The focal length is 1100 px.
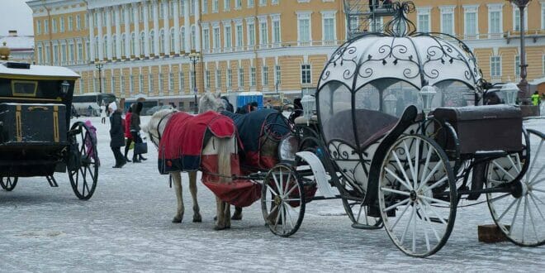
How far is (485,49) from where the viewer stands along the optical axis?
70.1 meters

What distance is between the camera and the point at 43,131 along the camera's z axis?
13.3 metres

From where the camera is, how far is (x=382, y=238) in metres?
9.35

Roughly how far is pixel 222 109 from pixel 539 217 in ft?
10.6

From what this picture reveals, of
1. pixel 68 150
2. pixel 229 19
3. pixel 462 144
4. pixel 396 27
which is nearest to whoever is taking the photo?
pixel 462 144

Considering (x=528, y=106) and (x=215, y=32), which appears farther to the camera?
(x=215, y=32)

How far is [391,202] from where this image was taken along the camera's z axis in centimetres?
829

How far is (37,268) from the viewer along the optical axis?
8.27 meters

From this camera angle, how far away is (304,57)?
2827 inches

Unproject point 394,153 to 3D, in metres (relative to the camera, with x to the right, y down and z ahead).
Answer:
(0.90, 0.12, 8.09)

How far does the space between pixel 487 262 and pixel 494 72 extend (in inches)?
2508

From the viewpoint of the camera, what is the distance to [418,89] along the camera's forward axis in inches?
343

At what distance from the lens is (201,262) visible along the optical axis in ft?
27.2

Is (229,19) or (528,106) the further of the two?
(229,19)

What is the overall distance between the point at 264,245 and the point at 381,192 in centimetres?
137

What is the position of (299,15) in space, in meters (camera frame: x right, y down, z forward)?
(1.78, -8.01, 72.62)

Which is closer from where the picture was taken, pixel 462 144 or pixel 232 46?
pixel 462 144

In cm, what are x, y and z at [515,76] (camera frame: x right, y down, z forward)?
(1528, -376, 6894)

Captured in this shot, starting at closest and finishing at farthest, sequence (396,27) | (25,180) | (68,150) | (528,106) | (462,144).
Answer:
(462,144), (396,27), (68,150), (25,180), (528,106)

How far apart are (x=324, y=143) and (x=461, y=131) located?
5.97ft

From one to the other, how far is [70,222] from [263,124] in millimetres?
2383

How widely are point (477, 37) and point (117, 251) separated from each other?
208ft

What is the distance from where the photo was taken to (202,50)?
7962 centimetres
